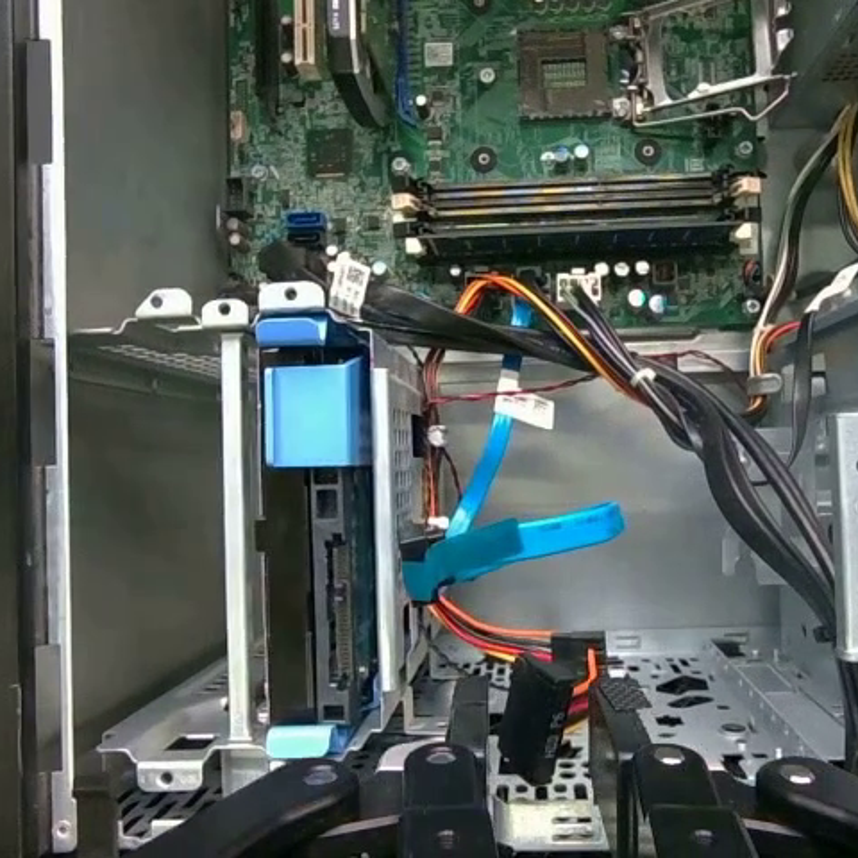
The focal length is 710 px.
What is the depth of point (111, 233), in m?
0.230
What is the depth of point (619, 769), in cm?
11.7
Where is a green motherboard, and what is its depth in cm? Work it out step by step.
Position in the image: (504, 88)
Opposite edges: (232, 159), (759, 167)
Size in the image = sqrt((759 - 232)**2 + (167 - 159)**2) = 527 px
True size ~ 24.2 cm
Depth = focal length * true size / size in the image = 710 * 24.2 / 527 = 32.6 cm
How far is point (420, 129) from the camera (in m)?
0.327
